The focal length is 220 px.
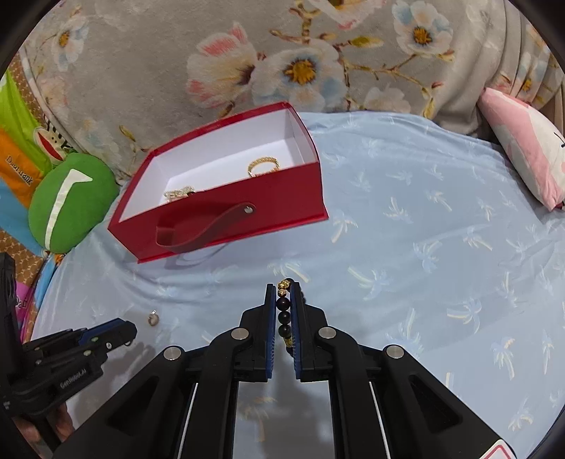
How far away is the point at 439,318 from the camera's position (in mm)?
172

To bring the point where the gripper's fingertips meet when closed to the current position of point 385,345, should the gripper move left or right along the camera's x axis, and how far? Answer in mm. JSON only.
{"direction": "right", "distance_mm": 94}

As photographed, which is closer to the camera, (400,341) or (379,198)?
(400,341)

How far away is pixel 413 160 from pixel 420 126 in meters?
0.112

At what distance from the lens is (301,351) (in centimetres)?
7.0

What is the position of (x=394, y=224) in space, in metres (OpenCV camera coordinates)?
(0.150, -0.017, 0.269)

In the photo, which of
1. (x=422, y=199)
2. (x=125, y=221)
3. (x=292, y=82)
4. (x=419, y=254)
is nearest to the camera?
(x=419, y=254)

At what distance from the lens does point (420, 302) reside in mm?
190

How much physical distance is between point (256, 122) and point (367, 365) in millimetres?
452

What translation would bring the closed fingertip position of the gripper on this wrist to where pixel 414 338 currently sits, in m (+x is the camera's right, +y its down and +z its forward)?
(0.124, 0.061, 0.038)

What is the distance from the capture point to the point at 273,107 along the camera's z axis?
38.6cm

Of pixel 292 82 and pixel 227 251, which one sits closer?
pixel 227 251

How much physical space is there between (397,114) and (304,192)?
0.383m

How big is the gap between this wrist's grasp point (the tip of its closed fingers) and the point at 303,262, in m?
0.133

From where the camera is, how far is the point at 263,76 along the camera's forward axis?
38.7cm

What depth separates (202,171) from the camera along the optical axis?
1.467 feet

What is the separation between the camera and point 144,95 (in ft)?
1.195

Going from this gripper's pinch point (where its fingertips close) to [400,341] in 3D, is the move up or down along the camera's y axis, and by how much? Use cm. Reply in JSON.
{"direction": "down", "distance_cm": 6.3}

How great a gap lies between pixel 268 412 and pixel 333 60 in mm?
586

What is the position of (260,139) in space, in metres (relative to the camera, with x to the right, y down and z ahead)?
(-0.050, -0.210, 0.440)

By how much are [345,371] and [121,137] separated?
691 mm

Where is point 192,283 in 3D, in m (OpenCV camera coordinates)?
(-0.121, 0.061, 0.269)

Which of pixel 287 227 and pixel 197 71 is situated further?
pixel 197 71

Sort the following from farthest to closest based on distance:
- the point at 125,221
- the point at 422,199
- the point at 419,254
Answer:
the point at 422,199
the point at 125,221
the point at 419,254

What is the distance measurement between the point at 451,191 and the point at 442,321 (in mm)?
239

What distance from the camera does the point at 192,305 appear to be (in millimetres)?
245

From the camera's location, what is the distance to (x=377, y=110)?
0.452 metres
